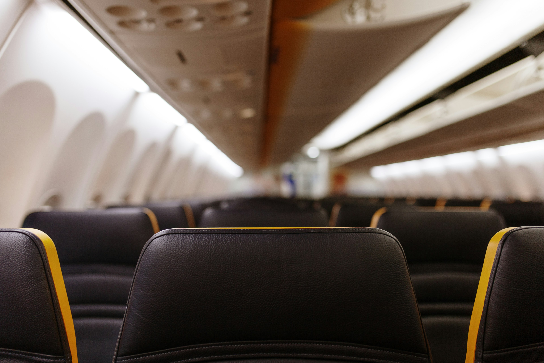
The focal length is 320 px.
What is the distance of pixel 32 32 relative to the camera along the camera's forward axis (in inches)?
112

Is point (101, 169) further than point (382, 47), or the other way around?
point (101, 169)

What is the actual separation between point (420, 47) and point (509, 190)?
825cm

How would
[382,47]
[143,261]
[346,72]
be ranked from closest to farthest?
1. [143,261]
2. [382,47]
3. [346,72]

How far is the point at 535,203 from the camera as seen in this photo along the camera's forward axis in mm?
2971

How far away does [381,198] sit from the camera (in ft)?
37.5

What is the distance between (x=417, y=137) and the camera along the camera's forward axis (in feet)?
28.0

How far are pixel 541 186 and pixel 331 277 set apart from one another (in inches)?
424

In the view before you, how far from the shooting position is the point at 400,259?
0.90 metres

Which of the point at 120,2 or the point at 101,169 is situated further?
the point at 101,169

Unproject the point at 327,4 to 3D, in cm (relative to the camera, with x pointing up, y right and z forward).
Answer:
(208, 66, 372)

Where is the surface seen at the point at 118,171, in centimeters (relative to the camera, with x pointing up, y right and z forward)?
(20, -288, 593)

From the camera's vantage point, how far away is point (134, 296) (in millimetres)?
854

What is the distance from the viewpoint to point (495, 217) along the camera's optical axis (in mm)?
1854

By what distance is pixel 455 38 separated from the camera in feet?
15.2

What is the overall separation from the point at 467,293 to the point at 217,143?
9.88 m

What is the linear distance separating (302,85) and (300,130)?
4308mm

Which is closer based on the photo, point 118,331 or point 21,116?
point 118,331

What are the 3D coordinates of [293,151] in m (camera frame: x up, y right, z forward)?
(1.43, 1.02, 15.25)

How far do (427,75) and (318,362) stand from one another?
6.28 m

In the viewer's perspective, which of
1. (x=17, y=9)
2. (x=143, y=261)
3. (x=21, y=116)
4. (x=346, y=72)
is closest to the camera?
(x=143, y=261)

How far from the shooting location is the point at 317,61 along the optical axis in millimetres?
4621

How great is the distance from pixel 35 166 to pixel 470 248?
429 centimetres
